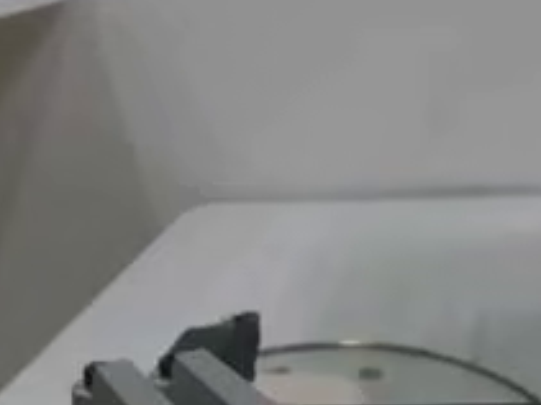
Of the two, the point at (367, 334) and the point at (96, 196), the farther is the point at (96, 196).
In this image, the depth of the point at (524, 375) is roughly 0.46 meters.
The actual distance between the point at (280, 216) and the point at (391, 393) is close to 0.29 meters.
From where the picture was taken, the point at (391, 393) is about 0.45 meters away.
